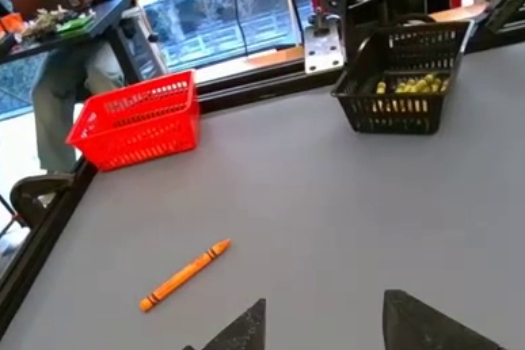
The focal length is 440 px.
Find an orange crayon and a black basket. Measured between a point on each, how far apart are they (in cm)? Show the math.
Orange crayon: at (220, 247), depth ≈ 37.6 cm
Black basket: at (407, 53), depth ≈ 53.0 cm
Offset in the image plane ≈ 31.1 cm
Depth offset = 53.0 - 37.6 = 15.4 cm
Straight-line distance = sqrt(offset in the image plane^2 + depth offset^2) = sqrt(31.1^2 + 15.4^2) = 34.7 cm
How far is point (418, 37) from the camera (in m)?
0.514
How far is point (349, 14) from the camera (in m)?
0.518
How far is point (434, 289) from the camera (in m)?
0.297
